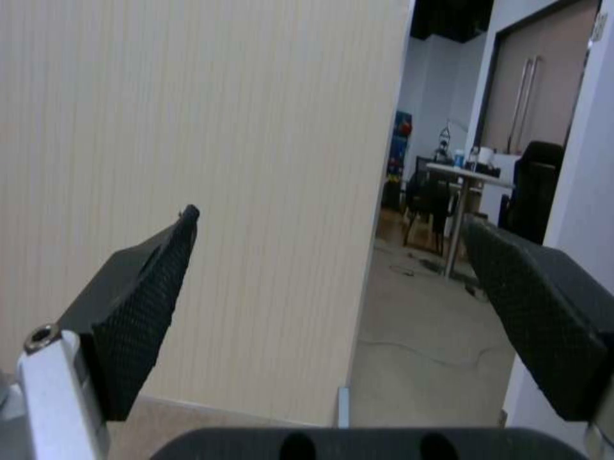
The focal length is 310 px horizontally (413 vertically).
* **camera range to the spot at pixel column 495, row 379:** 140 cm.
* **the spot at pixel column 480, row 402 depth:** 122 cm.
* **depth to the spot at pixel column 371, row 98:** 80 cm.
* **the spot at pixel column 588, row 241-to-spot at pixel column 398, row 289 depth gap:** 150 cm.
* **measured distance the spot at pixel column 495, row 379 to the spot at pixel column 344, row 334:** 95 cm.
